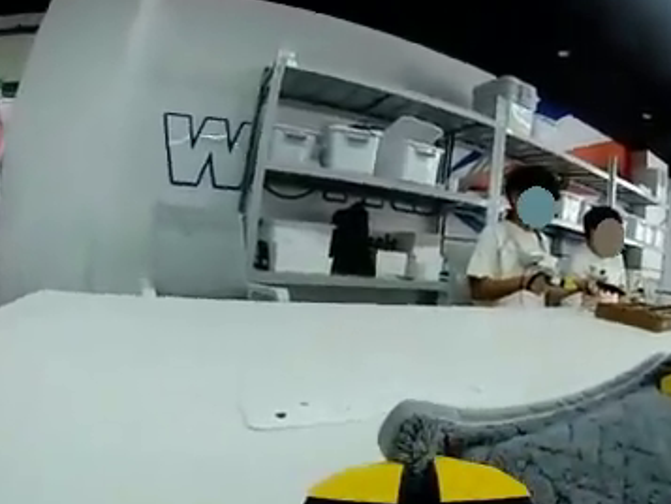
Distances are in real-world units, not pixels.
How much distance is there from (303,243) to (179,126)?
113.0 cm

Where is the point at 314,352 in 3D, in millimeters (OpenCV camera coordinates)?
(-31, 139, 543)

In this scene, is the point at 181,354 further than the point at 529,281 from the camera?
No

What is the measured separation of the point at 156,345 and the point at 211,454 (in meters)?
0.290

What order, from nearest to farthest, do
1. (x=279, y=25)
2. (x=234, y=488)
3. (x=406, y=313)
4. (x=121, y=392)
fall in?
1. (x=234, y=488)
2. (x=121, y=392)
3. (x=406, y=313)
4. (x=279, y=25)

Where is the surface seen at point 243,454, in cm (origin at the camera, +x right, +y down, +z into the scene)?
(-7.3, 14.4, 25.9)

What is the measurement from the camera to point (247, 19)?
7.917ft

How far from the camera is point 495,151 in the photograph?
2.341m

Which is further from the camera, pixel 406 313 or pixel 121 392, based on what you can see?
pixel 406 313

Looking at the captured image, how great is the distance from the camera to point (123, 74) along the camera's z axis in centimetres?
207.8

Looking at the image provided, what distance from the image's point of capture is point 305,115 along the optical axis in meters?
2.574

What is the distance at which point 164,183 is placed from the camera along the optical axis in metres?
2.351

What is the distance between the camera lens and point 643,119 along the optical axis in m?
3.261

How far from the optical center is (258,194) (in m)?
1.919

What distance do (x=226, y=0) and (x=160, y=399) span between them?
2840 mm

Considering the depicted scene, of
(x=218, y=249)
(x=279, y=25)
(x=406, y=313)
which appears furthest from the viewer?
(x=279, y=25)

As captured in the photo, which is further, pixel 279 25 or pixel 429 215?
pixel 429 215

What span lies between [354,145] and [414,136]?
39.3cm

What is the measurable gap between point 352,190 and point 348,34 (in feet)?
4.010

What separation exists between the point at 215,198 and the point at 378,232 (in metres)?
1.193

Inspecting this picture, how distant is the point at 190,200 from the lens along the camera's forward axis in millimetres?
2427

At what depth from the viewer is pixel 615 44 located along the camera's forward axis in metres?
2.268

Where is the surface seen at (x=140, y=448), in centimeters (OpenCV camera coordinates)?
(-15.1, 13.7, 24.2)
